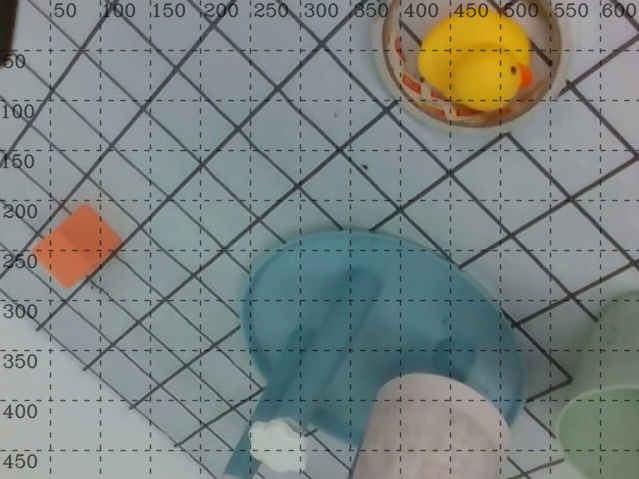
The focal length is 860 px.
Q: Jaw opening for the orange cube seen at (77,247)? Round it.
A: Just about 5 cm.
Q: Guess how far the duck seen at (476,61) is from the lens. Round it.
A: About 37 cm from the camera.
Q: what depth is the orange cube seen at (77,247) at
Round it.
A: 56 cm, roughly.
